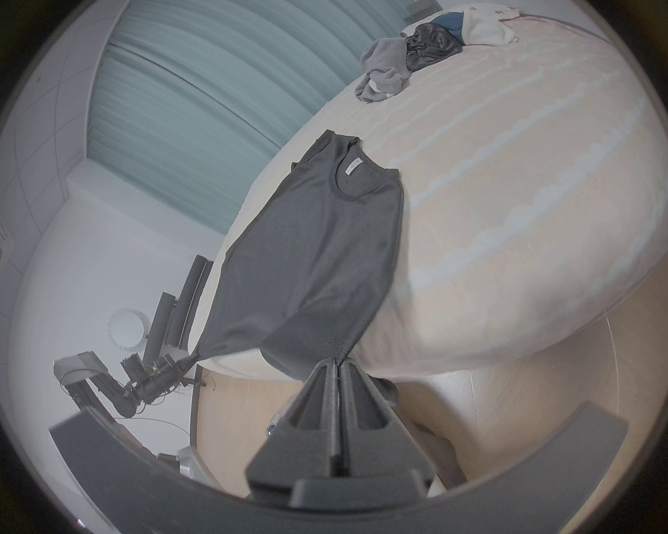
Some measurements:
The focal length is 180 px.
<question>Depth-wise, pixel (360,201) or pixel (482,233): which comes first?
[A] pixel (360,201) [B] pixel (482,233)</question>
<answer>B</answer>
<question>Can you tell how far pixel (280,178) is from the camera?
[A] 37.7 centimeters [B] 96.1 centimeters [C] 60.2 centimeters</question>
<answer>C</answer>
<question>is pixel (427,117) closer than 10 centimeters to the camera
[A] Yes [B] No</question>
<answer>B</answer>
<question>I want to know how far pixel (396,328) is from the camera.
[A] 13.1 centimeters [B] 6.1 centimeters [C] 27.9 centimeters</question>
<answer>A</answer>
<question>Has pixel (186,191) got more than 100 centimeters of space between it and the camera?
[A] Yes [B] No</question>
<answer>A</answer>
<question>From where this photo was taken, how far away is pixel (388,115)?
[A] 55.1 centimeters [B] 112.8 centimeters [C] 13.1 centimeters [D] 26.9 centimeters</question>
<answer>D</answer>
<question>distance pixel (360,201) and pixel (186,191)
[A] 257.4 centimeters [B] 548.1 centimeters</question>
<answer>A</answer>
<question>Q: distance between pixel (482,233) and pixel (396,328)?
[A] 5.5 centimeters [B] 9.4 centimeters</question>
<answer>B</answer>
